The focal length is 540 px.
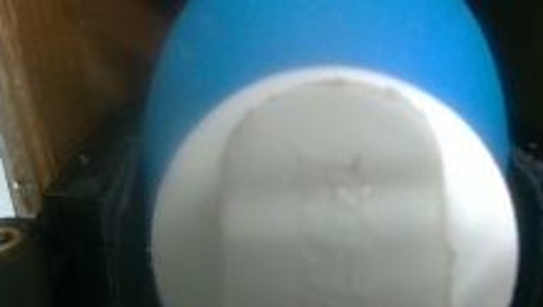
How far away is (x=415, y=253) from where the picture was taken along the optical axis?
65 millimetres

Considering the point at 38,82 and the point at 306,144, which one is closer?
the point at 306,144

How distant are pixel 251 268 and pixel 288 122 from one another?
18 millimetres

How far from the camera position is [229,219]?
6.5cm

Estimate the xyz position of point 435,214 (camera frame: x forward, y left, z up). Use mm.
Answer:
(65, -19, -7)

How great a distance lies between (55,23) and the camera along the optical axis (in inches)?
3.72

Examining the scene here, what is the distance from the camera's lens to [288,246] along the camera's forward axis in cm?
6.5

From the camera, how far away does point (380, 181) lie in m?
0.06

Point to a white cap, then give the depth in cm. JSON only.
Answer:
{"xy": [333, 236], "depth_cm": 6.5}

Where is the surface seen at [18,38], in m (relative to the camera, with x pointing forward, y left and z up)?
(0.082, 0.040, 0.018)

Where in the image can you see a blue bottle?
[323,23]

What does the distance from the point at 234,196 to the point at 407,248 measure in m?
0.02

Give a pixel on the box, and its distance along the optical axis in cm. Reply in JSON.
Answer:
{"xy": [35, 38], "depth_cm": 8.7}

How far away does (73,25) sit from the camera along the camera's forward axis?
0.10 meters

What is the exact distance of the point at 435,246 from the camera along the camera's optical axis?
0.07 m

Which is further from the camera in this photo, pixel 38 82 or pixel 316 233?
pixel 38 82

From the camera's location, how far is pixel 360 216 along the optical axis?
0.07 meters
